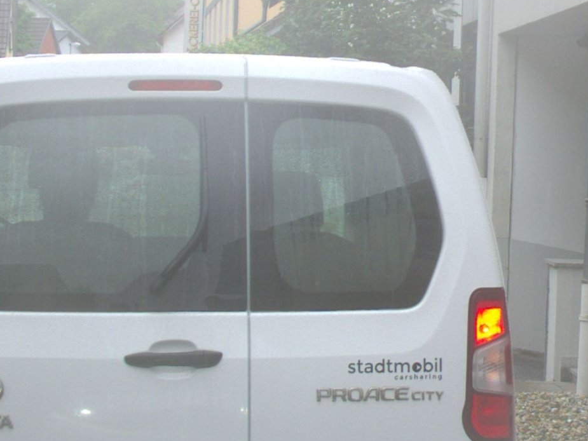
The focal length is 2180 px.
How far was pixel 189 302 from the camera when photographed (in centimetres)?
553

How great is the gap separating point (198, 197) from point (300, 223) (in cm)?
27

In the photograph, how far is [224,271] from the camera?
18.4ft

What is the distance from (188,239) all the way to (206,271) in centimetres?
10

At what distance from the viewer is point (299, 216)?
18.2 feet

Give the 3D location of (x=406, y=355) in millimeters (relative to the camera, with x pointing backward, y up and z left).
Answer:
(-5574, -344, -288)

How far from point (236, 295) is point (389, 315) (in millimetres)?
396

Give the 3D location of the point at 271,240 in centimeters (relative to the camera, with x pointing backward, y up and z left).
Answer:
(-558, -5, 6)

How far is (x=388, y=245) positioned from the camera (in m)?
5.61

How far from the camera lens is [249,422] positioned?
216 inches

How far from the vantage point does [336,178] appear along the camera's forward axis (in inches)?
220

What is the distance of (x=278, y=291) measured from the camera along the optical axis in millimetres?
5549

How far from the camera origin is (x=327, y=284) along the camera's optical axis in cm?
556

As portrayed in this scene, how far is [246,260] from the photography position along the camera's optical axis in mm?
5525

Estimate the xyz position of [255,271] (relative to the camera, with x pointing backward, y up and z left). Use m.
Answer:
(-5.57, -0.13, 0.10)
